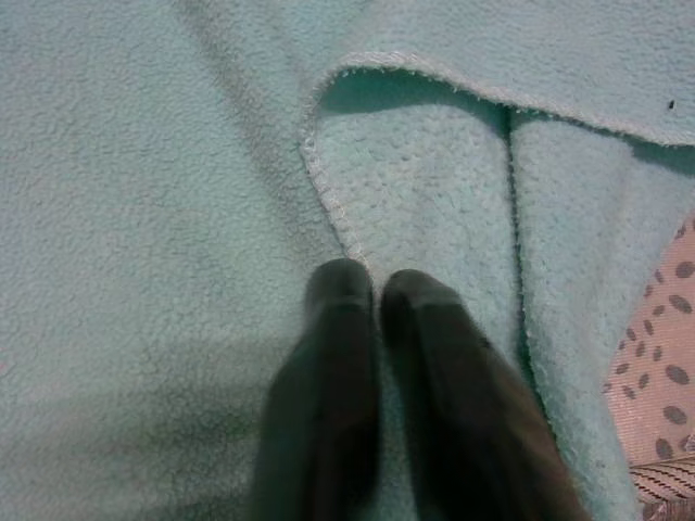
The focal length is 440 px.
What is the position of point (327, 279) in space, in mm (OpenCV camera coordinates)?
(-5, 4, 85)

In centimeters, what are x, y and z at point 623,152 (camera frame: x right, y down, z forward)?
(7.1, -2.8, 11.3)

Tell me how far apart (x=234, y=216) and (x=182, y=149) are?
2.2 cm

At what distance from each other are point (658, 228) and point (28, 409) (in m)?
0.156

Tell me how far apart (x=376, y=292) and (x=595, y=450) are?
0.171 ft

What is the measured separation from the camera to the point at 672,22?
12.1cm

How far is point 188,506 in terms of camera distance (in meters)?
0.092

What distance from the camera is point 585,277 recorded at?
10.1 centimetres

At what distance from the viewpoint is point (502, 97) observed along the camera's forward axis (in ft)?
0.348

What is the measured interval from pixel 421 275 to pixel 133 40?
0.320ft

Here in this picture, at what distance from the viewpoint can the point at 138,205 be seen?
108 millimetres

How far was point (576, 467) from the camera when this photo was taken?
0.258 ft

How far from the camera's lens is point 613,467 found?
8.2 cm

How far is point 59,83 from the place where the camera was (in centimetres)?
11.2

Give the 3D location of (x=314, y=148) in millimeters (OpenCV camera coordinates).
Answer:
(-9, -27, 106)

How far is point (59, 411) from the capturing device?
97 mm

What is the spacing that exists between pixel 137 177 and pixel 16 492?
74 mm

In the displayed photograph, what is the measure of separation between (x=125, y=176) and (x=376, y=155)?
6.3cm
